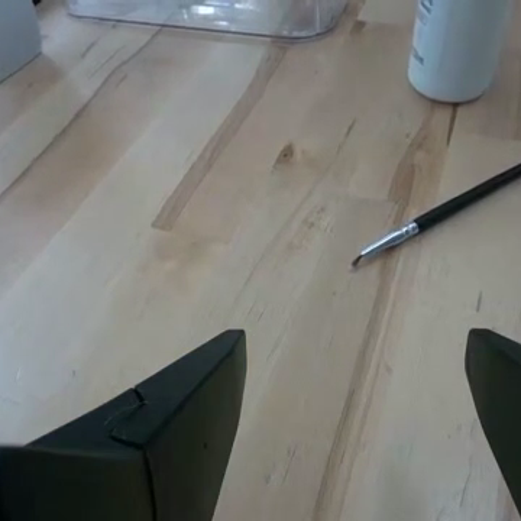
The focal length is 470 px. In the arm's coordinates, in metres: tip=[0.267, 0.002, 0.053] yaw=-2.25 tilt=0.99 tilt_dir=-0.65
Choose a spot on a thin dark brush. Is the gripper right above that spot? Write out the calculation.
Thin dark brush: pixel (465, 201)
Going straight down, the gripper lands at: (356, 434)
Gap right in the picture ≈ 0.056 m
Gap up in the picture ≈ 0.106 m
Picture right, in the arm's axes = (cos(yaw), sin(yaw)) = (cos(-2.25), sin(-2.25)) = (-0.628, -0.778)
Picture up, in the arm's axes = (-sin(yaw), cos(yaw)) = (0.778, -0.628)
Move = gap right × picture right + gap up × picture up = 0.056 × (-0.628, -0.778) + 0.106 × (0.778, -0.628) = (0.047, -0.110) m
Goal = tip + move = (0.267, 0.002) + (0.047, -0.110) = (0.314, -0.108) m
Length of the move = √(0.047² + (-0.110)²) = 0.120 m
Lined up (within 0.02 m)? 0.120 ≥ 0.02, so no
